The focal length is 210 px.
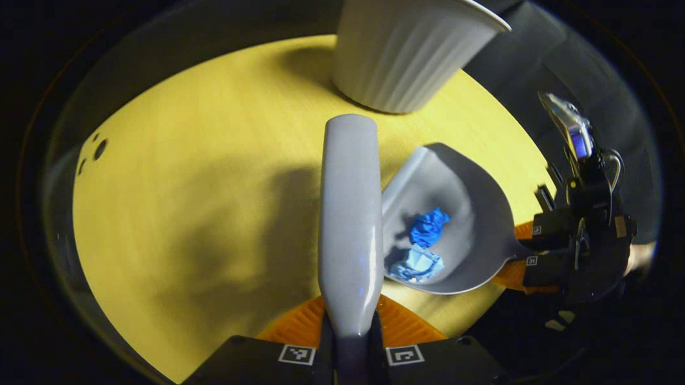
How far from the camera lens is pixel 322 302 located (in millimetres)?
113

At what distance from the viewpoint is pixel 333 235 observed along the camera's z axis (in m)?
0.101

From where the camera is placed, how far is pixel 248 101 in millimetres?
259

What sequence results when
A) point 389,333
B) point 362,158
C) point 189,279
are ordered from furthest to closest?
point 189,279, point 362,158, point 389,333

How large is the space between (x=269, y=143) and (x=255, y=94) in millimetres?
115

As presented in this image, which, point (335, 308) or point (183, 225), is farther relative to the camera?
point (183, 225)

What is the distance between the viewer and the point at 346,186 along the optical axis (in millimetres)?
112

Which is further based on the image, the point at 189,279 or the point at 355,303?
the point at 189,279

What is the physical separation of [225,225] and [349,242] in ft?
0.561

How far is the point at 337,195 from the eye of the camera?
0.361 feet

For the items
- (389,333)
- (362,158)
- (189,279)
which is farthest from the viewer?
(189,279)

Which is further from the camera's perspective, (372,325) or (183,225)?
(183,225)

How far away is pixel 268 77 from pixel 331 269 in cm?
34.4

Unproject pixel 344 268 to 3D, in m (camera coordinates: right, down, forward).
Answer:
(0.001, 0.042, 0.094)

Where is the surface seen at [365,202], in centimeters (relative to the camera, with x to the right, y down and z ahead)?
(1.2, 0.6, 10.9)

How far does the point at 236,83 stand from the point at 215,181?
204 millimetres

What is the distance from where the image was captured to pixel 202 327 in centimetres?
15.4

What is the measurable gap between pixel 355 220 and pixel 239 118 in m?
0.249

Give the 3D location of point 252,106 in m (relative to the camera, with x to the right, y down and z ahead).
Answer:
(-0.133, -0.144, 0.257)

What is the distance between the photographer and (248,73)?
0.923ft

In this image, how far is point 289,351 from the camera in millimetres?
59

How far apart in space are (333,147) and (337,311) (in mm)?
104

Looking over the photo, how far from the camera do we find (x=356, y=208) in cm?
10.7
